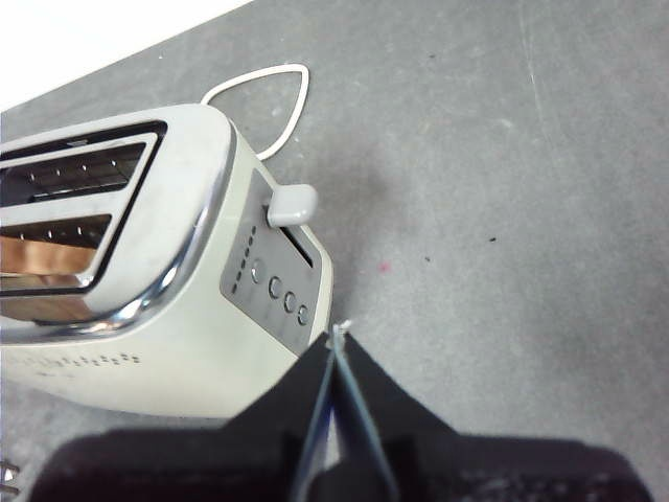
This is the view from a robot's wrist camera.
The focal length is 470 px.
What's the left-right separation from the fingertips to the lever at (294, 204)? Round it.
Something like 1 in to the left.
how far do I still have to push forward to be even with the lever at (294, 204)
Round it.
About 6 in, forward only.
